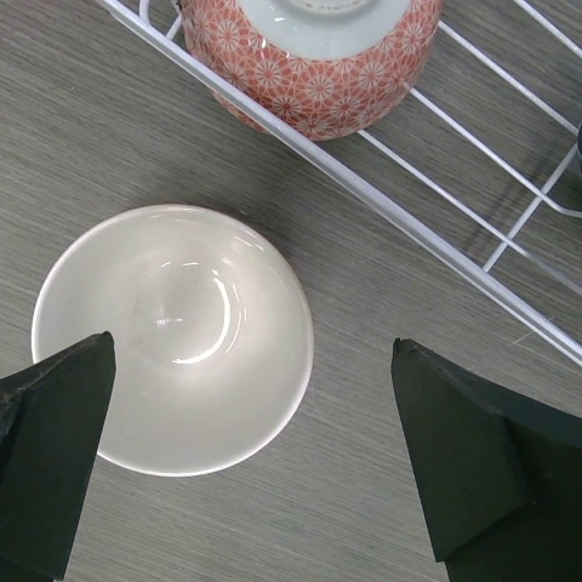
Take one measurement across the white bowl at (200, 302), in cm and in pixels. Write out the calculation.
Real size ≈ 11.4 cm
Edges: (99, 224), (257, 450)
Apparent size = √((257 - 99)² + (450 - 224)²) = 276 px
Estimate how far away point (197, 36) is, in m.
0.198
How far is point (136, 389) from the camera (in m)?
0.232
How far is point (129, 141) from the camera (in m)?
0.241
